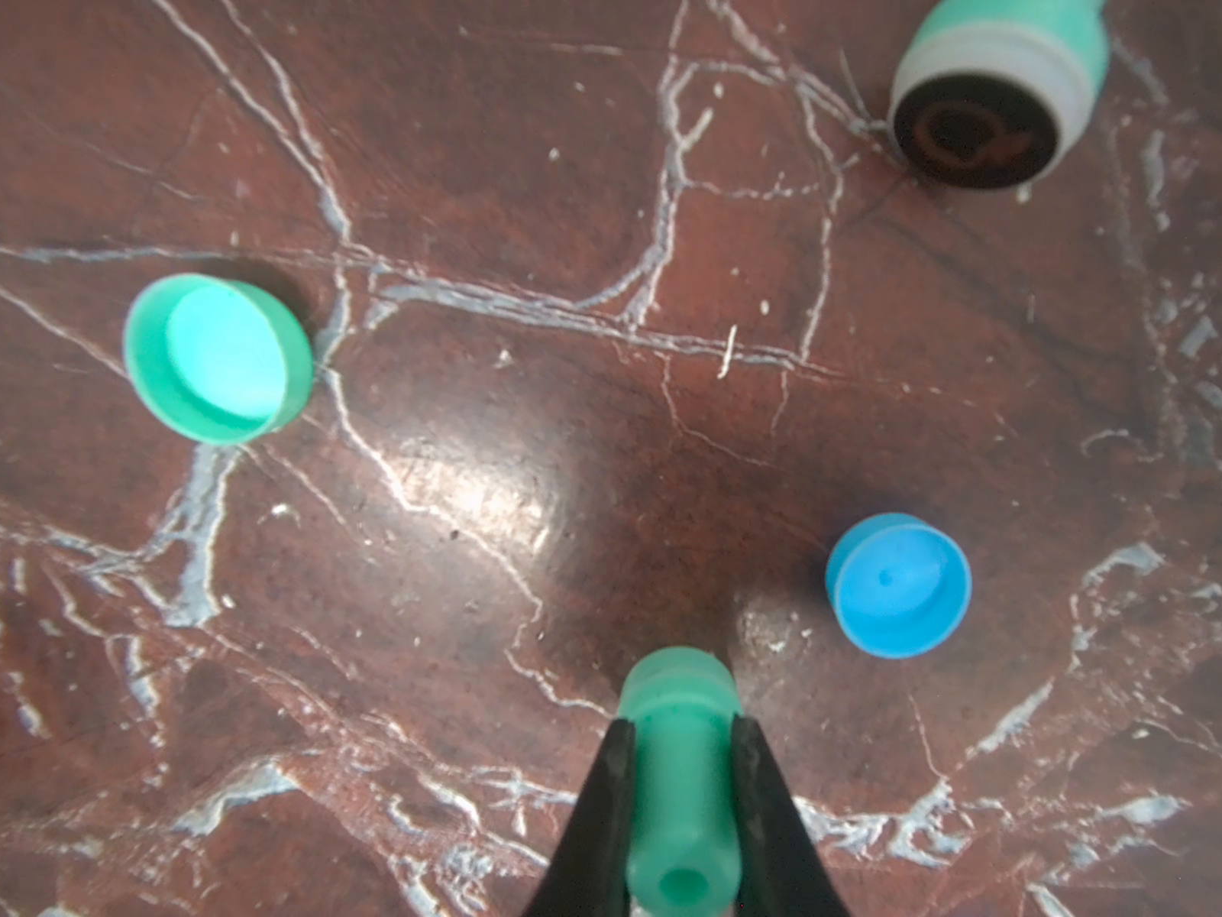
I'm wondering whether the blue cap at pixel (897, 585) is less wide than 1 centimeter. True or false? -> False.
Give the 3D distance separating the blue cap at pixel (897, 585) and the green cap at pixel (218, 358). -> 13.6 centimeters.
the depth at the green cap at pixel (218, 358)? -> 9.2 centimeters.
